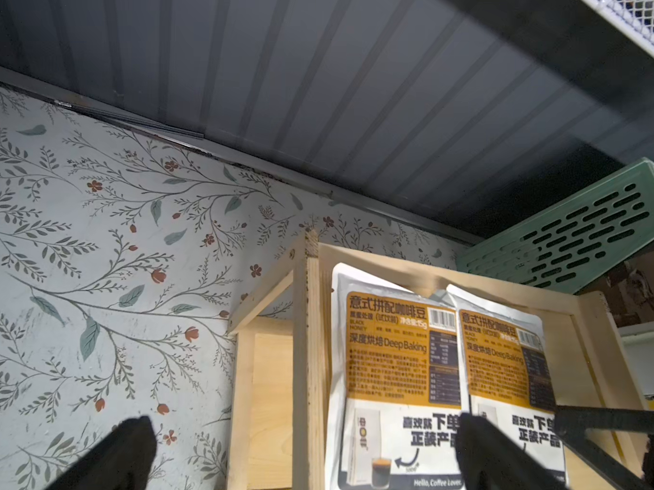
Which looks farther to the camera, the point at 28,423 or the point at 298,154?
the point at 298,154

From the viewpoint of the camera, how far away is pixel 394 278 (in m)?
0.230

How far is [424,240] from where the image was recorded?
587mm

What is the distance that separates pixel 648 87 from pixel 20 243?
0.718m

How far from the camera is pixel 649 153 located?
50.0cm

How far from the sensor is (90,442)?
0.898 ft

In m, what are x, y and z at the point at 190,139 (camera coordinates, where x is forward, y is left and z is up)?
(0.455, 0.199, 0.144)

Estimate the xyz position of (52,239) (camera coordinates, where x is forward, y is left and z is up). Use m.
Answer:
(0.320, 0.293, 0.006)

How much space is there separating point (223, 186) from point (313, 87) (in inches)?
6.75

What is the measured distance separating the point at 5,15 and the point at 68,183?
0.187 meters

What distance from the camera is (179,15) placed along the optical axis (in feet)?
1.118

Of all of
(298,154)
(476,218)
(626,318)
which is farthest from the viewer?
(476,218)

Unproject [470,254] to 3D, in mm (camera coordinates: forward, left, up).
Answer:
(577, -244, -15)

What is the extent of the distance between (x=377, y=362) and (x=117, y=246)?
320 millimetres

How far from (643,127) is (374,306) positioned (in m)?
0.504

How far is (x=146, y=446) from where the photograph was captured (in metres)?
0.093

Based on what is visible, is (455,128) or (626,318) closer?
(626,318)

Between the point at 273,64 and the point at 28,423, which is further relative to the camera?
the point at 273,64

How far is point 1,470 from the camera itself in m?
0.241

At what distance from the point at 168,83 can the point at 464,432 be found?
471 millimetres

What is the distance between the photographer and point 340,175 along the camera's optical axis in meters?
0.553

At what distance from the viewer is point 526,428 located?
220 mm

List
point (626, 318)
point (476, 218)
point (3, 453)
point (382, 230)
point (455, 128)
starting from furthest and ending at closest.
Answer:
point (476, 218), point (382, 230), point (455, 128), point (626, 318), point (3, 453)
